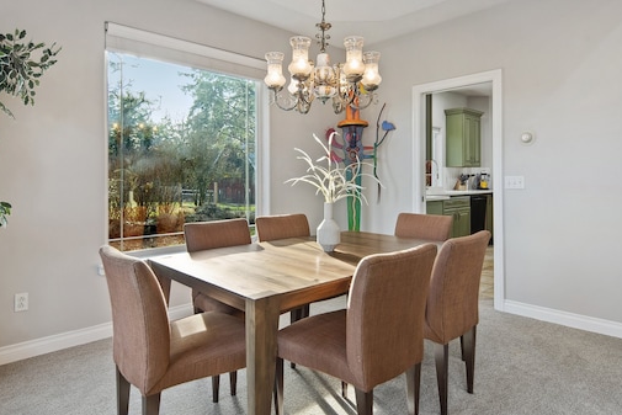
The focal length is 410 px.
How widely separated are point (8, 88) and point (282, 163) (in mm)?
2316

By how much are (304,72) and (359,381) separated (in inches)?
61.4

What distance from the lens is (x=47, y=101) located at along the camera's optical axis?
281cm

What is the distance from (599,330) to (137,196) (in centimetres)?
372

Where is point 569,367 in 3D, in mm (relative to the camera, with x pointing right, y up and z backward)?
(1598, -988, -2520)

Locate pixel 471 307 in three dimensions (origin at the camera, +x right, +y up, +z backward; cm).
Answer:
(83, -52, -213)

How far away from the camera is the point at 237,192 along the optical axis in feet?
13.1

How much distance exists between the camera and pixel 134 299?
1527 mm

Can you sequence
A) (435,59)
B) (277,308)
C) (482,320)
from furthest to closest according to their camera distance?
(435,59) > (482,320) > (277,308)

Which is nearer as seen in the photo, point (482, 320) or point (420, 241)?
point (420, 241)

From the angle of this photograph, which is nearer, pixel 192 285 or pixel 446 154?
pixel 192 285

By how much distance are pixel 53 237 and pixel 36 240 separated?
3.9 inches

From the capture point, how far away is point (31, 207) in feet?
9.10

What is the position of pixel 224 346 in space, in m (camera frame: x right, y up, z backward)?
(-0.35, -0.57, -1.73)

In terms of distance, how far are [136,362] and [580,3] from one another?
3.79 meters

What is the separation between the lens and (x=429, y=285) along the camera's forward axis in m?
1.84

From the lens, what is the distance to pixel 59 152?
2873mm

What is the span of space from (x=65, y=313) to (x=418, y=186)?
10.7 feet

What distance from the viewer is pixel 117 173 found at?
3.21 m

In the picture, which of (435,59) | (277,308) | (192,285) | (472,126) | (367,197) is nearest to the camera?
(277,308)

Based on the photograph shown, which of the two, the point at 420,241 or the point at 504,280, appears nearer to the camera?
the point at 420,241

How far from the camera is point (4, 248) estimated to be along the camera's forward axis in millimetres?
2693

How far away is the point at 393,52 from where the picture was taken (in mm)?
4388
